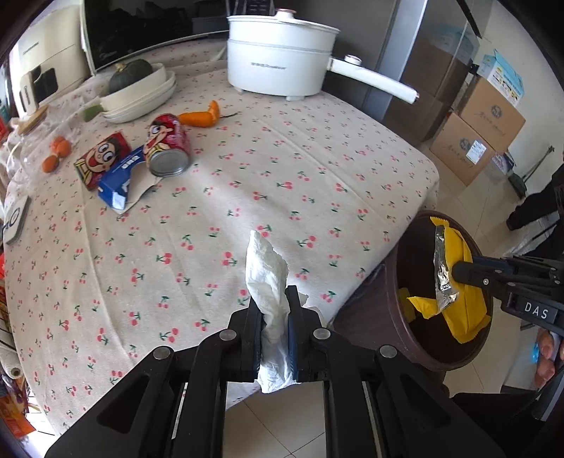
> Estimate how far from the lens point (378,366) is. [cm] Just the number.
6.0
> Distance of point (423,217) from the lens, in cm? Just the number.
29.2
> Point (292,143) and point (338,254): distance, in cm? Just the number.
17.2
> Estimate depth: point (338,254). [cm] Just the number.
19.2
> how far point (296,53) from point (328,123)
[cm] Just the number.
14.6
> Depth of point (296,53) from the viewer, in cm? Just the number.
27.5
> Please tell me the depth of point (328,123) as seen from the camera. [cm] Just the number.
32.7
